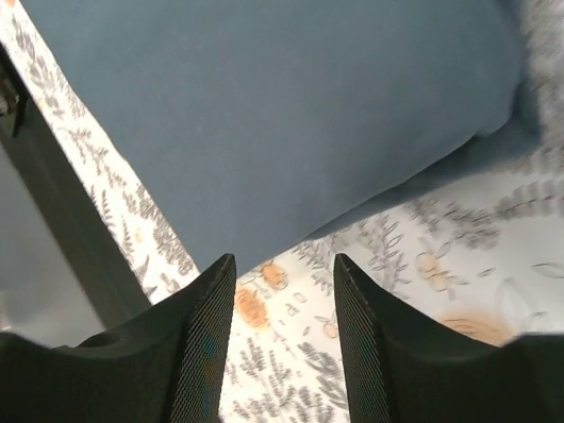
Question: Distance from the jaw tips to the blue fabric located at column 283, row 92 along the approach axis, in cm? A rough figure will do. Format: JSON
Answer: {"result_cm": 8}

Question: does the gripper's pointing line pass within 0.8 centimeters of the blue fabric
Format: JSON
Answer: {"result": false}

